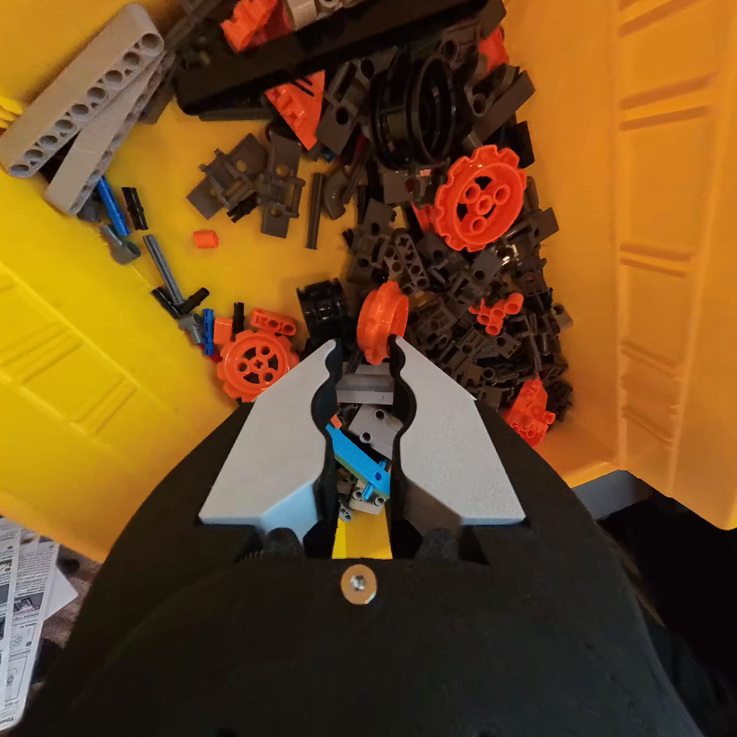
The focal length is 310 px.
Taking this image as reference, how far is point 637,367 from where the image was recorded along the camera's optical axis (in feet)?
0.47

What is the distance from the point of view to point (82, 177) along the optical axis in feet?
0.36

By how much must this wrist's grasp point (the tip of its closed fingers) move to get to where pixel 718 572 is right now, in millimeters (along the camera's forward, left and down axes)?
(163, -359, 222)

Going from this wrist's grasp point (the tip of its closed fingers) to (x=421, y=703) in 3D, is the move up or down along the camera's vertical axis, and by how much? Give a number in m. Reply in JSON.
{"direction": "down", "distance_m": 0.057}

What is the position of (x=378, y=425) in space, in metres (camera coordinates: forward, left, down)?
(0.184, -0.006, 0.034)

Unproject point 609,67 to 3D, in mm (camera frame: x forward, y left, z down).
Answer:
(93, -72, -90)

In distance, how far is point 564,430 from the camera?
218mm

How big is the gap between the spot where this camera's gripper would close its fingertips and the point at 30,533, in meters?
1.23

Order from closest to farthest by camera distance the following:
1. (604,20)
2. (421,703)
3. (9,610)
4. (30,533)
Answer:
(421,703), (604,20), (9,610), (30,533)

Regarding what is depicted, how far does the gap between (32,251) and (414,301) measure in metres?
0.15

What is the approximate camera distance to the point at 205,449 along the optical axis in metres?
0.08

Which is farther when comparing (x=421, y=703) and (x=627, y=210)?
(x=627, y=210)

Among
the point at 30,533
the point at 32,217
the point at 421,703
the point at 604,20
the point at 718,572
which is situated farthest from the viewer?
the point at 30,533

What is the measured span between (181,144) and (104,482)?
5.04 inches

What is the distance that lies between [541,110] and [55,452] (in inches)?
8.00

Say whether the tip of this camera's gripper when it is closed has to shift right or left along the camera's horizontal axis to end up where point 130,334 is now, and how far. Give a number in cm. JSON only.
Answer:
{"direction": "left", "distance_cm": 9.8}

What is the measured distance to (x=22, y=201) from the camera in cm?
10.8

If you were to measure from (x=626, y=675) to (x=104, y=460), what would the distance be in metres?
0.14

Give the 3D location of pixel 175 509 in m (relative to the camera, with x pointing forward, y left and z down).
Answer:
(0.066, 0.041, 0.030)

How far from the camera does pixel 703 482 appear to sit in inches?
5.62

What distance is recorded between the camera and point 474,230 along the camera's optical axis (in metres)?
0.14

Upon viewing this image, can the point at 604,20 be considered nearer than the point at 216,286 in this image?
Yes

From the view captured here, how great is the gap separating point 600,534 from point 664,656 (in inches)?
13.22

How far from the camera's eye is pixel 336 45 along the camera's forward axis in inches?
3.83

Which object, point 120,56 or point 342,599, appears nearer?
point 342,599

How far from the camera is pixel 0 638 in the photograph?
26.93 inches

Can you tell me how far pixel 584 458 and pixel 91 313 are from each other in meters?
0.27
